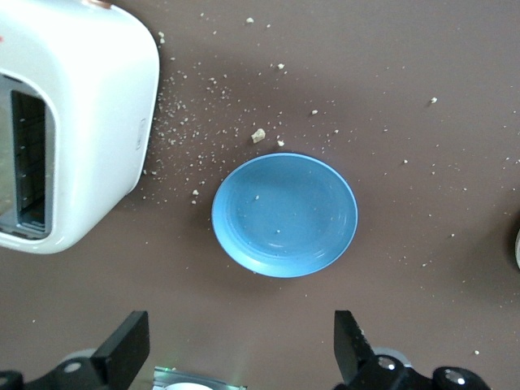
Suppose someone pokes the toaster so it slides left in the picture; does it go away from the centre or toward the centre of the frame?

away from the centre

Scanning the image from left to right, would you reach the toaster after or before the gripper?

before

